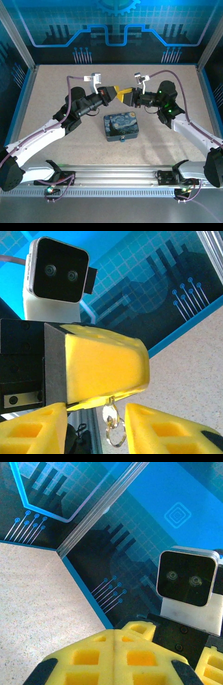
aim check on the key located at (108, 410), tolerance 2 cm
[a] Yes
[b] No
a
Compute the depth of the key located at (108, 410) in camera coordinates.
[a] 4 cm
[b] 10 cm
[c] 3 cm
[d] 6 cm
b
